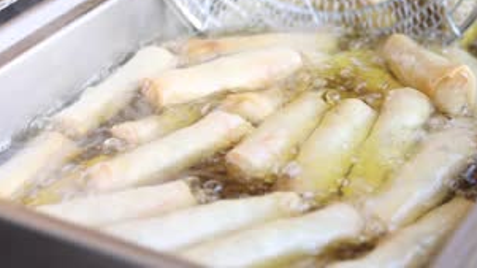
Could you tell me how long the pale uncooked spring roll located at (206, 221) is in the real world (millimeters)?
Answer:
105 millimeters
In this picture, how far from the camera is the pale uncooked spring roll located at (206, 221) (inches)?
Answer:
30.0 inches
